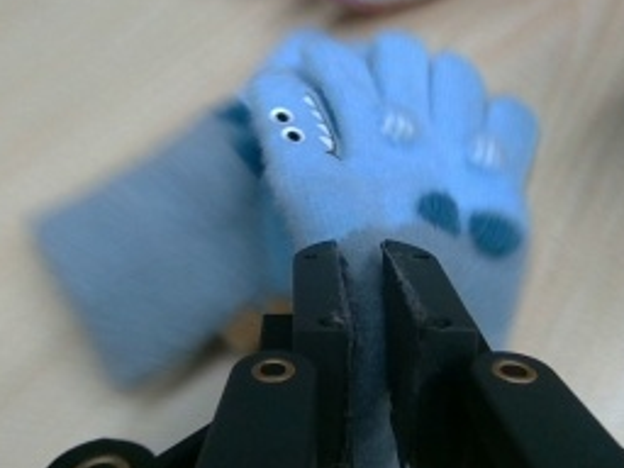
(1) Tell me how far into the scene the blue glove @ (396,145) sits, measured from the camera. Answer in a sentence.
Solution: Along the camera's viewing axis, the blue glove @ (396,145) is 5.4 inches out.
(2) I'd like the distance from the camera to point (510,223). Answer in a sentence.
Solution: Point (510,223) appears at a camera distance of 4.8 inches.
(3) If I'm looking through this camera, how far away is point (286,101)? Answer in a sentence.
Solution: The depth at point (286,101) is 5.8 inches.
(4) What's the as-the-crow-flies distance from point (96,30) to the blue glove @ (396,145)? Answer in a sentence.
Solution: Measured in 3D, the distance from point (96,30) to the blue glove @ (396,145) is 5.1 inches.
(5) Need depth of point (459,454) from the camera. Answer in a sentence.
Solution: Along the camera's viewing axis, point (459,454) is 2.9 inches out.
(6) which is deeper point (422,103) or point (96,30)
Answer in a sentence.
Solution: Of the two, point (422,103) and point (96,30), the farther is point (96,30).
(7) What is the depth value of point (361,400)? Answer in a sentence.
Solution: From where the picture was taken, point (361,400) is about 3.6 inches away.
